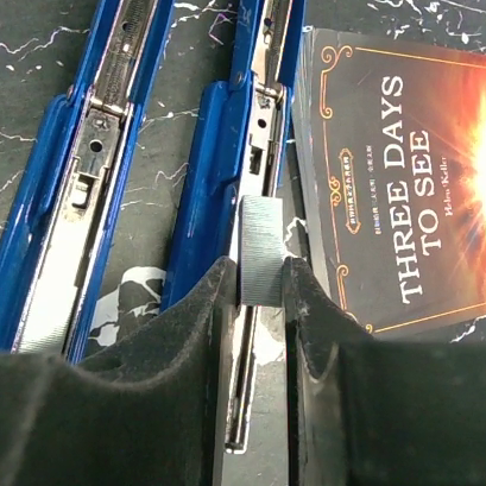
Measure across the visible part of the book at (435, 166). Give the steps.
Physical span ≈ 14.3 cm
Edge pixels: (423, 45), (451, 323)
Span in pixels = √((451 − 423)² + (323 − 45)²) = 279 px
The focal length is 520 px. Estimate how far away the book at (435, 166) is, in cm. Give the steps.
Depth = focal length × physical span ÷ span in pixels = 520 × 14.3 ÷ 279 = 26.7 cm
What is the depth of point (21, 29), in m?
0.18
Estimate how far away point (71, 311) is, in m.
0.15
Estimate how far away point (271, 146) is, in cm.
20.2
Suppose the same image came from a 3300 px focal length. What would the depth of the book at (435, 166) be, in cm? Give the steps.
Depth = focal length × physical span ÷ span in pixels = 3300 × 14.3 ÷ 279 = 169.1 cm
